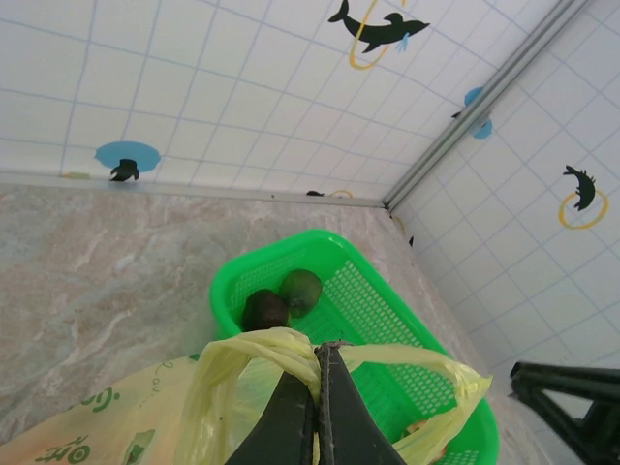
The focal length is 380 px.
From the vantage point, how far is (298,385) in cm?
7.2

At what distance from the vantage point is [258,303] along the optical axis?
482 millimetres

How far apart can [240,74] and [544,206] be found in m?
0.61

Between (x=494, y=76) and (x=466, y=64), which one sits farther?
(x=494, y=76)

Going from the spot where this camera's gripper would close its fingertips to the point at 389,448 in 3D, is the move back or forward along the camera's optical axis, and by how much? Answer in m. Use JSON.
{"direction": "back", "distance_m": 0.041}

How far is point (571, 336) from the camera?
68.9 centimetres

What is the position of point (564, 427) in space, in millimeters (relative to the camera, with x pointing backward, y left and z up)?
(-265, -180, -136)

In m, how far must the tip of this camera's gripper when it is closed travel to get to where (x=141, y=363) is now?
0.39

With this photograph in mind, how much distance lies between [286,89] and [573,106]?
52.8 cm

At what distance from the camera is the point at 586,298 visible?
0.67m

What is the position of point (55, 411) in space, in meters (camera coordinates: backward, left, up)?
(-0.349, 0.236, -0.165)

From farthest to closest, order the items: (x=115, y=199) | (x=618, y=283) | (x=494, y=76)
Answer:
(x=494, y=76) → (x=618, y=283) → (x=115, y=199)

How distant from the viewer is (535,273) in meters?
0.74

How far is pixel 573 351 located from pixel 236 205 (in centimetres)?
66.4

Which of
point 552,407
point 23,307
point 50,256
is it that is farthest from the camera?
point 50,256

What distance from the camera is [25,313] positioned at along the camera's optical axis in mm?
389

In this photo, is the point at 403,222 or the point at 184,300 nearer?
the point at 184,300

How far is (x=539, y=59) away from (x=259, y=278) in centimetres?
68.4

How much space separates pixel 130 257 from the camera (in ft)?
1.61

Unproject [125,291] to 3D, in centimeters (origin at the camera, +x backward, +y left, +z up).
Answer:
(-45.9, 22.3, -6.9)

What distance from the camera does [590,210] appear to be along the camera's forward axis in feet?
2.19

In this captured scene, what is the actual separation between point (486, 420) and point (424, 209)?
21.08 inches

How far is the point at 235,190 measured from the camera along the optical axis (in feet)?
2.33

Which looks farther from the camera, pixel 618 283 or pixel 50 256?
pixel 618 283

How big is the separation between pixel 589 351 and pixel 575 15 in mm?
602

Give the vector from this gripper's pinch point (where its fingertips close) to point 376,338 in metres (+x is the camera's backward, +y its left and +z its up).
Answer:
(-0.473, -0.100, -0.123)

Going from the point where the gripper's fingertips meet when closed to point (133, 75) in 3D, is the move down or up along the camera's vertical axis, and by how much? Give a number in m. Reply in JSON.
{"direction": "up", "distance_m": 0.233}
